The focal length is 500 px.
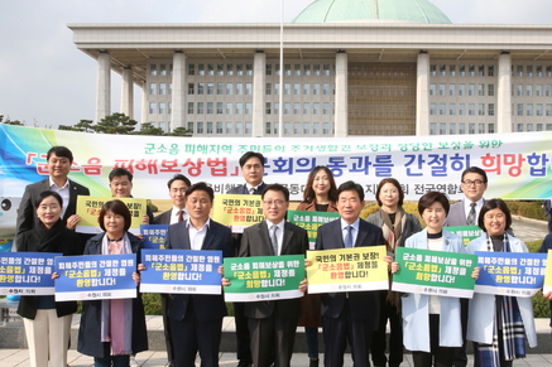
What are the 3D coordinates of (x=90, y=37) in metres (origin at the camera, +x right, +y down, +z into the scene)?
(-19.46, -15.45, 54.90)

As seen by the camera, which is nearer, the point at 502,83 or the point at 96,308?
the point at 96,308

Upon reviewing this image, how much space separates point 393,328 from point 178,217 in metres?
2.48

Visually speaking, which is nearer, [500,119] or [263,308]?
[263,308]

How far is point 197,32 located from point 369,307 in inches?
2148

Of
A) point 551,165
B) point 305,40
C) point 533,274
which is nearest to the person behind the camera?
point 533,274

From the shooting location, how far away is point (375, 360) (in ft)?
15.5

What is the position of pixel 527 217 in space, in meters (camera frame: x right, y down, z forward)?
(14.05, 1.90, 26.95)

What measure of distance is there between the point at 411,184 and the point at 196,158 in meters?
2.89

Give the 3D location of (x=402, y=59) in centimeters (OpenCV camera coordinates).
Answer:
(1513, -1481, 5903)

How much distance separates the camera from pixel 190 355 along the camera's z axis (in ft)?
13.8

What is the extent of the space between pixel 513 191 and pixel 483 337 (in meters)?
3.05

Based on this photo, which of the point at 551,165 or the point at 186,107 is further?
the point at 186,107

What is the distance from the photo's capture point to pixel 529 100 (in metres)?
59.5

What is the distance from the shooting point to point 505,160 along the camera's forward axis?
6332 millimetres

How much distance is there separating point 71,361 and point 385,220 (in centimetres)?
359

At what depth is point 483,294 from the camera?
3888mm

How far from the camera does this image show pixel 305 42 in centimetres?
5356

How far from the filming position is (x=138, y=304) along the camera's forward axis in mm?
4380

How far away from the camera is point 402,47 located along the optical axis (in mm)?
53226

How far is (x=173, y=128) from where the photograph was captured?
2233 inches

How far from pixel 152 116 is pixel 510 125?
42.8 meters

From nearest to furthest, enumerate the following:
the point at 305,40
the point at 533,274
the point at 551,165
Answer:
the point at 533,274
the point at 551,165
the point at 305,40
